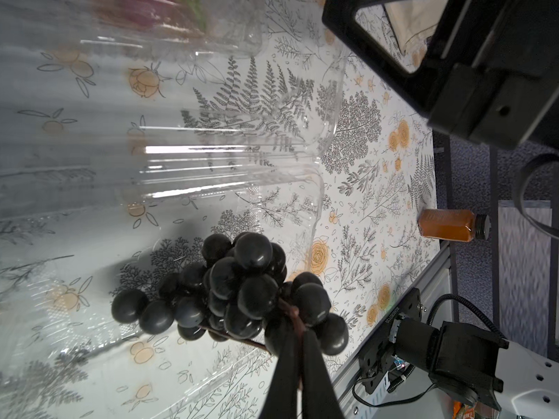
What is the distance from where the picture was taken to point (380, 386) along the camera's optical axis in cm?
35.8

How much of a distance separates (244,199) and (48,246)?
12.7 cm

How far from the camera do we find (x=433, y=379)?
310mm

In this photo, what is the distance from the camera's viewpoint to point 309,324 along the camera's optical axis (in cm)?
10.3

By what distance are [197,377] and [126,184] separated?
151mm

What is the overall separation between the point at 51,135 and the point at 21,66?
3.4 cm

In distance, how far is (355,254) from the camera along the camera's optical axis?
0.32 meters

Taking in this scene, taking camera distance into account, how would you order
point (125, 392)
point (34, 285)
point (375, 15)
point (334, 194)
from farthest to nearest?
point (375, 15) > point (334, 194) > point (125, 392) > point (34, 285)

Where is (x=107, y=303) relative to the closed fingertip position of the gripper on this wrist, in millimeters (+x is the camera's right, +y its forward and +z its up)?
(-117, 65, -6)

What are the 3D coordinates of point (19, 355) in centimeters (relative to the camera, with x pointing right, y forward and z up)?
(-14.0, 13.8, -7.4)

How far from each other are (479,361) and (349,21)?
0.38m

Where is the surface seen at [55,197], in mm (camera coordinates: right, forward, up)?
(-127, 144, 6)

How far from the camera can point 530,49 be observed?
67mm

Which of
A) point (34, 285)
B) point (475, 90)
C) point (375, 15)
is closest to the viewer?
point (475, 90)

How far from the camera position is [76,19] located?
14.6 centimetres

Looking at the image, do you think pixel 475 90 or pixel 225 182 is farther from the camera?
pixel 225 182

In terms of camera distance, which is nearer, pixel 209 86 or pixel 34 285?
pixel 34 285

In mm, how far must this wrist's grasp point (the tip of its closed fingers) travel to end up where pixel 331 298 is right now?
217

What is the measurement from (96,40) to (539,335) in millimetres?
836

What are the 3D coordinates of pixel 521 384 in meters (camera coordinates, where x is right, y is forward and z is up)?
(0.269, 0.243, -0.183)

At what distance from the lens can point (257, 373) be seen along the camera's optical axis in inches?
9.13

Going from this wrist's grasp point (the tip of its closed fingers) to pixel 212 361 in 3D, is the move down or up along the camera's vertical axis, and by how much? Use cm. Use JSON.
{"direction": "down", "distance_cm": 7.1}

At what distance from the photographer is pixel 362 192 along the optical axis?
13.06 inches

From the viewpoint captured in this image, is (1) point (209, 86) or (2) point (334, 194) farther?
(2) point (334, 194)

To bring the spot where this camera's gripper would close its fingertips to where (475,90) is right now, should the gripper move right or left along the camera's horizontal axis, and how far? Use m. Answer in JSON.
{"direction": "right", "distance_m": 0.062}

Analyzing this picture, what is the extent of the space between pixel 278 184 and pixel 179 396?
7.23 inches

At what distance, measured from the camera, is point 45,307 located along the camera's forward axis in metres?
0.14
